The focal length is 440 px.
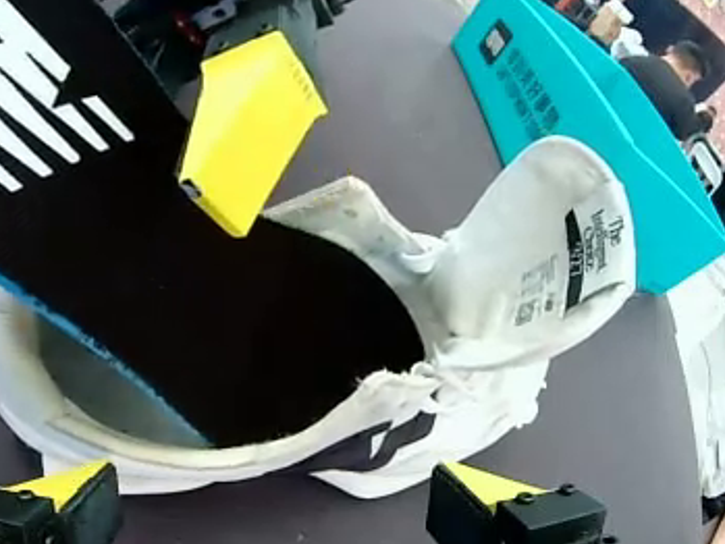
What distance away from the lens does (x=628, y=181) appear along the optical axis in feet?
1.086

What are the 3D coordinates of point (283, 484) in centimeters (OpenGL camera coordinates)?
(-3.6, -10.4, -19.4)

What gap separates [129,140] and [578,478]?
36.0cm

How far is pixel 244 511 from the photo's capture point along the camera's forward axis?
0.585 feet

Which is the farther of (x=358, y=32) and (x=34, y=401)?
(x=358, y=32)

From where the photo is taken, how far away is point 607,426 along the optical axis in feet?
1.096

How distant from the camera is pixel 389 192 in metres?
0.337

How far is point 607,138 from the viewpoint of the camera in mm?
320

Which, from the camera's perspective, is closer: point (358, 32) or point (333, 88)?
point (333, 88)

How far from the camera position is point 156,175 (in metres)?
0.080

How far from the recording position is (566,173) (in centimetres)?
13.0

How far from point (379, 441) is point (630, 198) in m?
0.338

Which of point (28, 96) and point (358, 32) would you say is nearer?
point (28, 96)

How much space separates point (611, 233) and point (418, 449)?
127mm

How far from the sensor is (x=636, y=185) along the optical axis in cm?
33.5

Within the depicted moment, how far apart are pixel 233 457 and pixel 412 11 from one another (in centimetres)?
69.5

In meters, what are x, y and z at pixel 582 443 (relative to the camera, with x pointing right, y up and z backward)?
(0.187, -0.132, -0.308)
